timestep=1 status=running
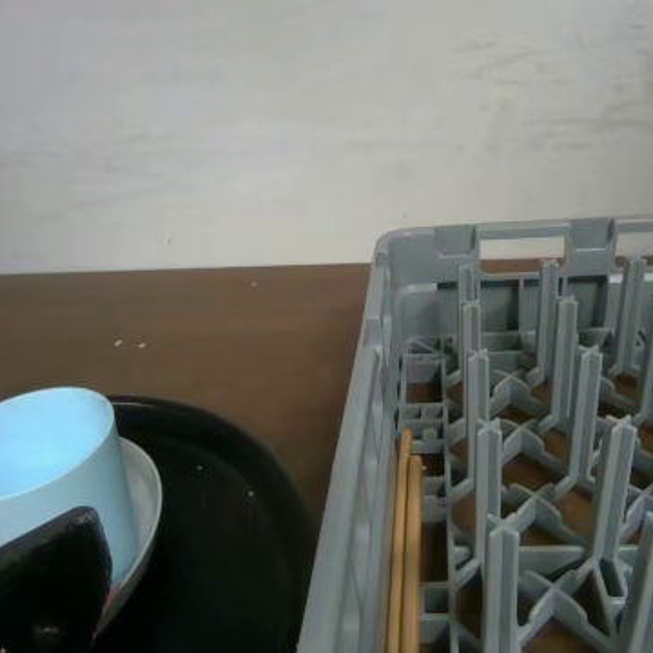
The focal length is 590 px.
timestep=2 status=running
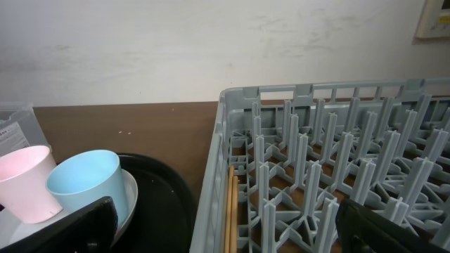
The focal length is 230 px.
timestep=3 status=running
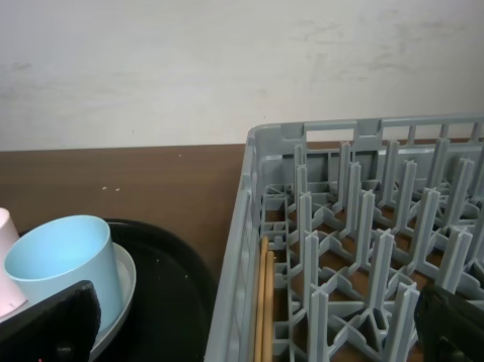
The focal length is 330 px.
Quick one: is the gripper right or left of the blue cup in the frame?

Right.

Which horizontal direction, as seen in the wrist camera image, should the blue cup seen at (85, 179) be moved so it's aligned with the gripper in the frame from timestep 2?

Right.

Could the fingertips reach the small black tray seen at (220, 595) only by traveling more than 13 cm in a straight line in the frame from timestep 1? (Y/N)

Y.

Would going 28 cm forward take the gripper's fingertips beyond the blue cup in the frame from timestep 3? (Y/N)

Y.

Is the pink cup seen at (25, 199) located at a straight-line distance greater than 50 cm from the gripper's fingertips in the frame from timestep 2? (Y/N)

N.

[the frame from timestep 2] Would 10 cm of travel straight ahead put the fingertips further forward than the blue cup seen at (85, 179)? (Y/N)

N.

